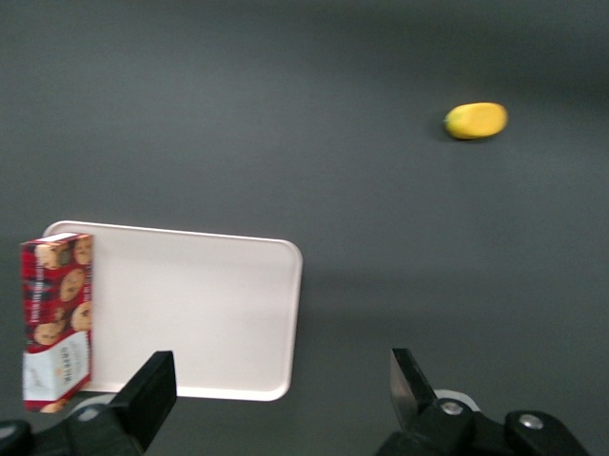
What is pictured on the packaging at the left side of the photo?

Round cookies

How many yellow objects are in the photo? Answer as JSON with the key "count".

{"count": 1}

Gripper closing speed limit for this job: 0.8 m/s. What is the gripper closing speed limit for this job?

The gripper closing speed limit is 0.8 m/s.

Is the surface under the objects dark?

Yes, it is.

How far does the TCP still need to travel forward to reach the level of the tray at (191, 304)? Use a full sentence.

Measured along the approach axis, the fingertips are short of the tray at (191, 304) by 14.9 in.

